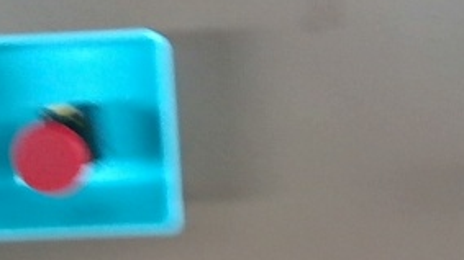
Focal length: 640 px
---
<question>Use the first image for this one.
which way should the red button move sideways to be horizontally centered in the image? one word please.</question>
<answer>right</answer>
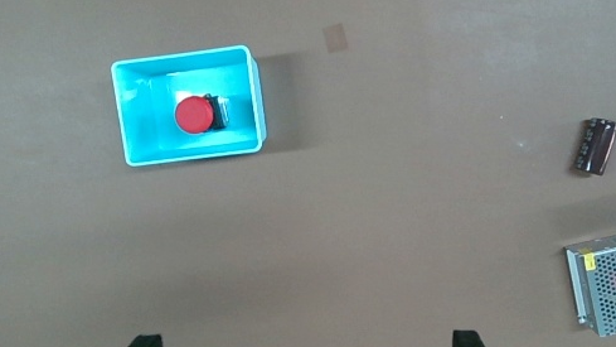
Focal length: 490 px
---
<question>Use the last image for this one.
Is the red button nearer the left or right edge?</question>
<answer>left</answer>
